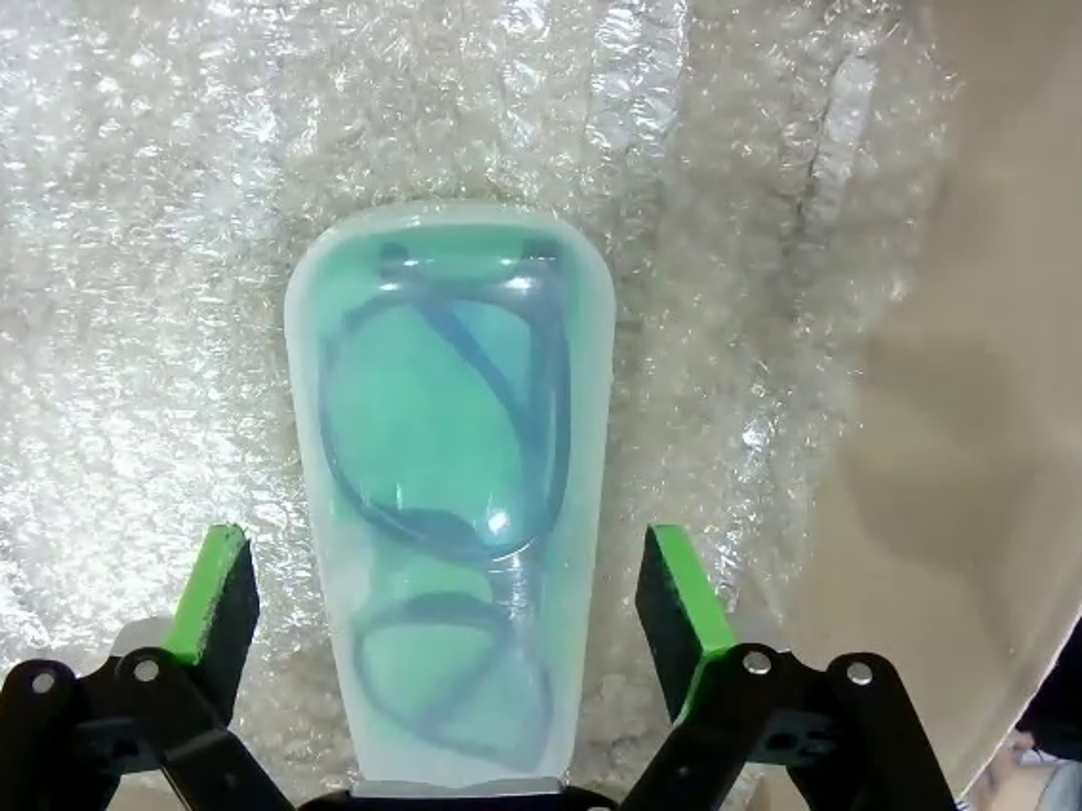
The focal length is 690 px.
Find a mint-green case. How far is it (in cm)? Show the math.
Location: (449, 527)
Edges: (306, 496), (600, 496)
Size in the image = 600 - 306 = 294 px
Actual size: about 6.4 cm
Distance = focal length * actual size / size in the image = 690 * 6.4 / 294 = 15.0 cm
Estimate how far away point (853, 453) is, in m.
0.144
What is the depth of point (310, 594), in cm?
17.2
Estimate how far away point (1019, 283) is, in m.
0.099
